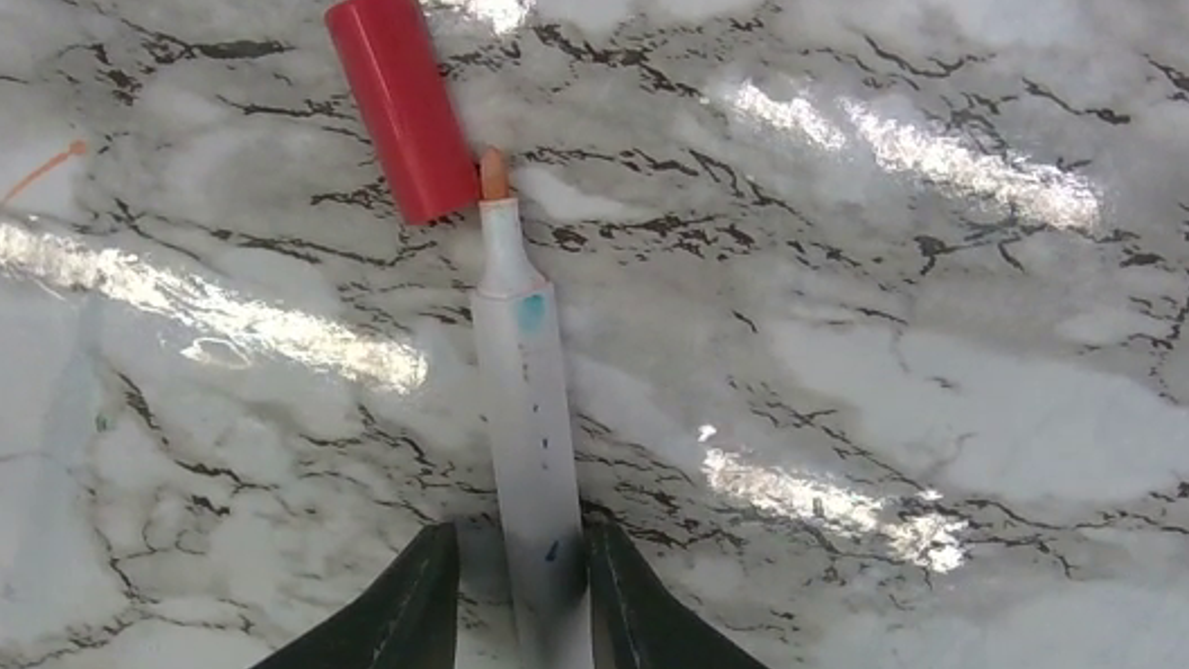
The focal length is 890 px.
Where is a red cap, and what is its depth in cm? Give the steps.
Pixel: (377, 28)
Endpoints: (365, 119), (445, 88)
Size in the image = sqrt((445 - 365)**2 + (119 - 88)**2) = 86 px
Actual size ~ 1.2 cm
Distance from the camera = focal length * actual size / size in the image = 890 * 1.2 / 86 = 12.4 cm
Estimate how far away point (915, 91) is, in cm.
12.5
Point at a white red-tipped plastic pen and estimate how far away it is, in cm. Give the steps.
Pixel: (516, 320)
Endpoints: (497, 479), (572, 468)
Size in the image = sqrt((572 - 497)**2 + (479 - 468)**2) = 76 px
Actual size ~ 1.2 cm
Distance from the camera = focal length * actual size / size in the image = 890 * 1.2 / 76 = 14.1 cm
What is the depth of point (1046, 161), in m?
0.128
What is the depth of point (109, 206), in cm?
13.5
